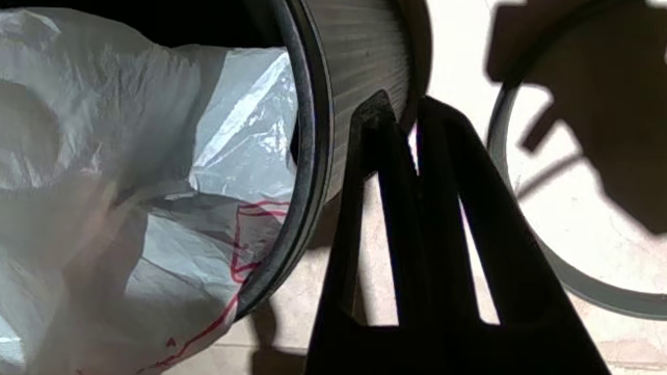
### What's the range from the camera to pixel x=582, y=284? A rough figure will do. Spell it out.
fifty-four centimetres

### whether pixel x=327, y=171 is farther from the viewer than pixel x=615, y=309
no

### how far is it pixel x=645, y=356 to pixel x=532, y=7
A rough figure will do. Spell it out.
twenty-nine centimetres

